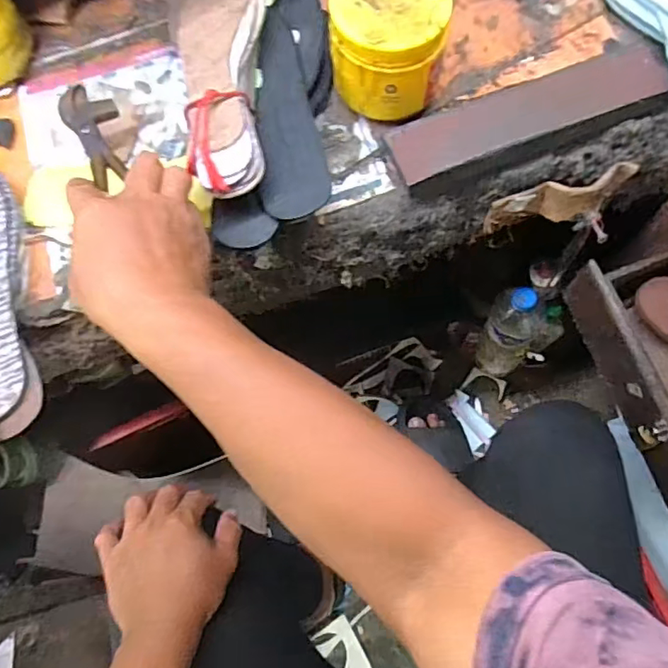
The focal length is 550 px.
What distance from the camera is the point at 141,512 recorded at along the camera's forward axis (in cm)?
53.6

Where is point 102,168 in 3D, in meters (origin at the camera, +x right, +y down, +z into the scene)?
(-0.180, -0.129, 0.453)

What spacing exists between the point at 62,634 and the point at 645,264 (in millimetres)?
894

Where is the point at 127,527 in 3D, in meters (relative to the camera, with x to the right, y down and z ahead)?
(-0.196, 0.185, 0.530)

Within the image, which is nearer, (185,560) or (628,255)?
(185,560)

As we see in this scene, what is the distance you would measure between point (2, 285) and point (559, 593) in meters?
0.472

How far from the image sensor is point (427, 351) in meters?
1.053

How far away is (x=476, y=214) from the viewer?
20.89 inches

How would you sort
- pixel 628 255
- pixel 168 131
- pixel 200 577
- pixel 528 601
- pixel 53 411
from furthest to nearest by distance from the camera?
pixel 53 411 > pixel 628 255 > pixel 168 131 > pixel 200 577 > pixel 528 601

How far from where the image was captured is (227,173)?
425mm

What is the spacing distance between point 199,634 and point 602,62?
610 mm

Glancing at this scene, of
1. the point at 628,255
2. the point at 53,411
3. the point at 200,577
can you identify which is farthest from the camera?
the point at 53,411

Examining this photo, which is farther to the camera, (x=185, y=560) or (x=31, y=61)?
(x=31, y=61)

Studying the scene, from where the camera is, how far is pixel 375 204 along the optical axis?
1.618 feet

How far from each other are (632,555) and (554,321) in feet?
1.182

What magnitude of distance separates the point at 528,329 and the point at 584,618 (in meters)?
0.564

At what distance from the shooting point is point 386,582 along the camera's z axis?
0.282 m

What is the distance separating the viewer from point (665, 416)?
1.763ft

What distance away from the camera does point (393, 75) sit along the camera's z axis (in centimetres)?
44.4

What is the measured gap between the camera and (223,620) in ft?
1.637

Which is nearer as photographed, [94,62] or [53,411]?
[94,62]

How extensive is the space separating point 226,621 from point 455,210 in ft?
1.431

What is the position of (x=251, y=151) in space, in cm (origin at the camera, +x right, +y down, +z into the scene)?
(-6.1, -13.9, 43.2)
